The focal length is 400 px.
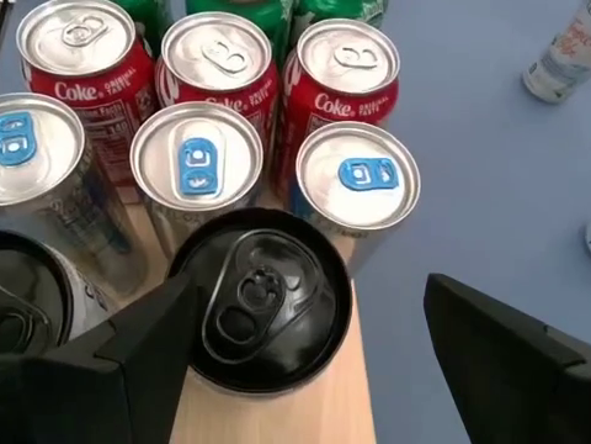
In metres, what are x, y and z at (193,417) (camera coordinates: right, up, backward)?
(-0.061, -0.118, -0.237)

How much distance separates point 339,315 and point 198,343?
0.142 feet

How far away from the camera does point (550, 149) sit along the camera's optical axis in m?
0.437

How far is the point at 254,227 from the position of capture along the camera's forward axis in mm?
130

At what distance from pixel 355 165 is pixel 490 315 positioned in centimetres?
9.7

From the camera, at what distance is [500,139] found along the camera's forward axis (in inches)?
17.01

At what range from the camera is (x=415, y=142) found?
0.414m

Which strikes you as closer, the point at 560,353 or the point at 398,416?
the point at 560,353

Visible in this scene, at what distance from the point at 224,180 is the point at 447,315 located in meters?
0.097

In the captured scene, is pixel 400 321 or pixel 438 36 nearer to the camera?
pixel 400 321

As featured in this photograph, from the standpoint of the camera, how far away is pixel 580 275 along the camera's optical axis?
1.238 ft

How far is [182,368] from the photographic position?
0.089m

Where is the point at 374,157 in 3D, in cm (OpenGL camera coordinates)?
(3.3, 2.7, -17.1)

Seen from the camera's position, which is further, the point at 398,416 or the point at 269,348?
the point at 398,416

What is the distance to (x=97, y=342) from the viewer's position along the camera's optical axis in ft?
0.211

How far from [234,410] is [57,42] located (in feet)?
0.729

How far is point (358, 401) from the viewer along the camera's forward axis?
25.5 centimetres
